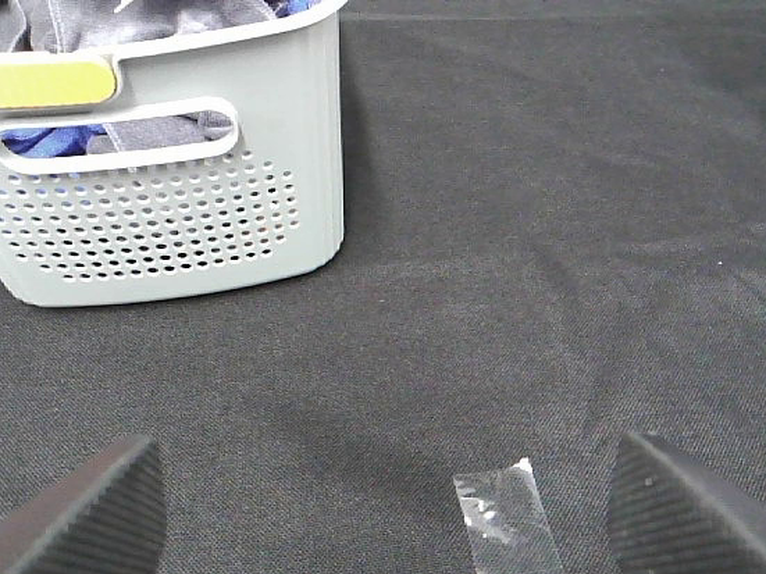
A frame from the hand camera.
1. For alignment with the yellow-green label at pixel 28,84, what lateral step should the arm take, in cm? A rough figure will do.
Left 16 cm.
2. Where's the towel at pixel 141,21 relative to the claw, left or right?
Left.
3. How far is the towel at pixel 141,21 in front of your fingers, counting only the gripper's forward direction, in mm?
Around 406 mm.
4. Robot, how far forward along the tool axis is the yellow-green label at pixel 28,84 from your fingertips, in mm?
Around 228 mm.
